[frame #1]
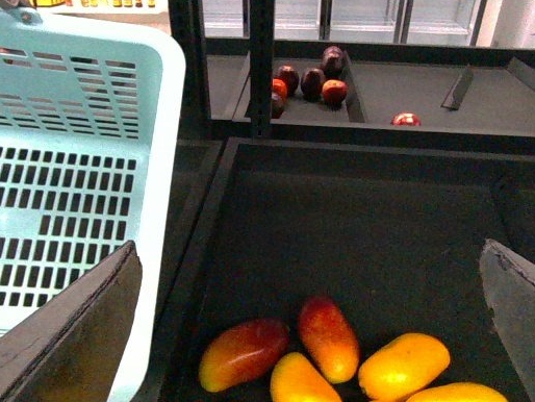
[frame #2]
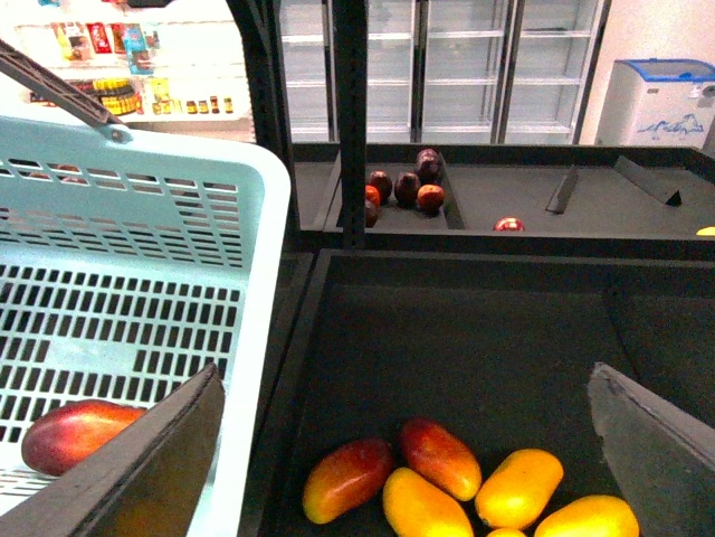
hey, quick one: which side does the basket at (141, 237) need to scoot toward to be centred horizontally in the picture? right
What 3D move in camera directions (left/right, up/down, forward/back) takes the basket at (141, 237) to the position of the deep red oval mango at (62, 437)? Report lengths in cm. left: 4.3 centimeters; down: 16.9 centimeters; back: 4.9 centimeters
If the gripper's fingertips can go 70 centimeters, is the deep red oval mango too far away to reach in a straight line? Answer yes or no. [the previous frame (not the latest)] no
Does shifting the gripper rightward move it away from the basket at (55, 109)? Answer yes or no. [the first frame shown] yes
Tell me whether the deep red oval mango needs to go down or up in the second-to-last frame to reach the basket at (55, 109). up
